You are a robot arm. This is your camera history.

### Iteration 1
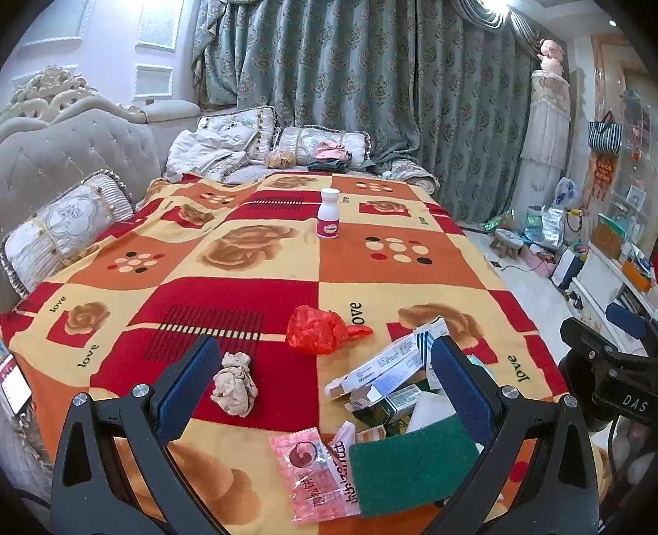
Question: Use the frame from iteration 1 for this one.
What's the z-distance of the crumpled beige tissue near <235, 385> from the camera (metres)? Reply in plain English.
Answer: About 0.218 meters from the camera.

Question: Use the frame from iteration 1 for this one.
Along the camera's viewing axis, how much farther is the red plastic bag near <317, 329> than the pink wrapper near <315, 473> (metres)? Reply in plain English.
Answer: Estimated 0.110 meters.


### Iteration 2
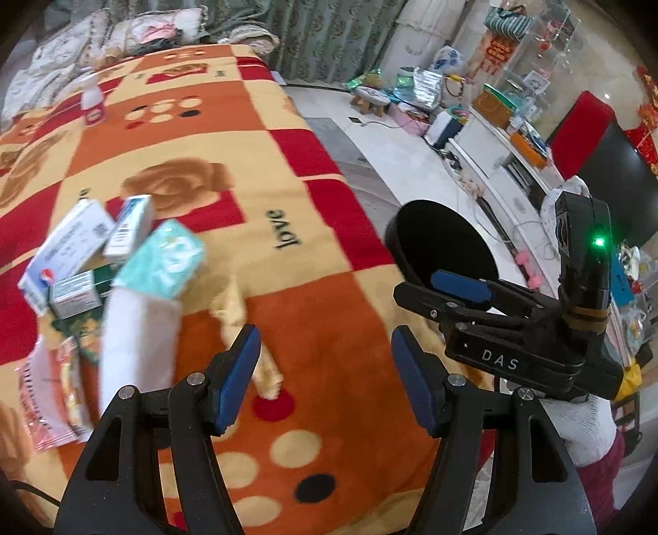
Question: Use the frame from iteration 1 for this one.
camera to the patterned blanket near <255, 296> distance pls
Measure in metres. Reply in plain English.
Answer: 0.387 meters from the camera.


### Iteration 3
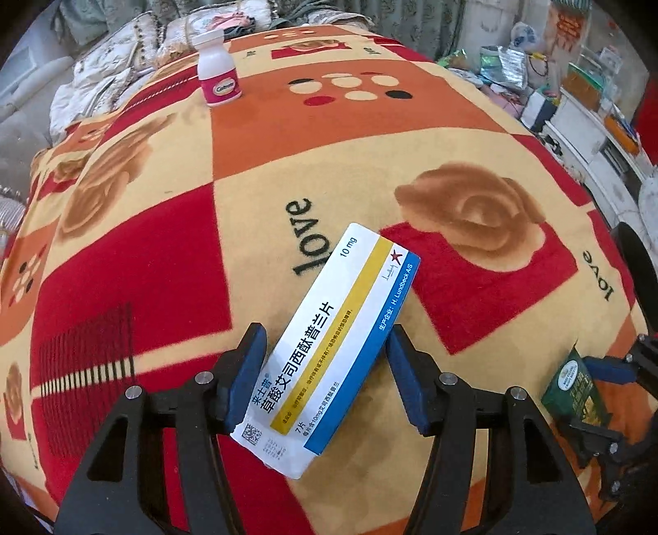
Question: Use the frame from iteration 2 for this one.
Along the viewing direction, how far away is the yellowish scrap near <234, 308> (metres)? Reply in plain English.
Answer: Maybe 0.186 meters.

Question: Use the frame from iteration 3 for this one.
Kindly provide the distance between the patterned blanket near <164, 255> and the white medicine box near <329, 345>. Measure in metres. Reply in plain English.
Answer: 0.131 meters or so.

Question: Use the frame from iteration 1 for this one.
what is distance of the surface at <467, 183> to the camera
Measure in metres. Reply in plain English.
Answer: Around 1.991 meters.

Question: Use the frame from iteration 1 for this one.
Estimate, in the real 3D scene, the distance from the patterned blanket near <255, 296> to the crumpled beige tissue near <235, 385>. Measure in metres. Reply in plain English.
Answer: 0.184 meters

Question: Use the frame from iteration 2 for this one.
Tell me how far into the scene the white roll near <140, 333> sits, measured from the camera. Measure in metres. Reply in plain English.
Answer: Depth: 0.102 meters.

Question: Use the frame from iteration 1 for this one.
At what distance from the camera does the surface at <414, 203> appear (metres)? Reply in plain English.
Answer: Approximately 0.844 meters.

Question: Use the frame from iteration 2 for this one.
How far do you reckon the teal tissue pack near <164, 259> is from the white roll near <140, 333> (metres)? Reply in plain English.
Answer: approx 0.086 meters

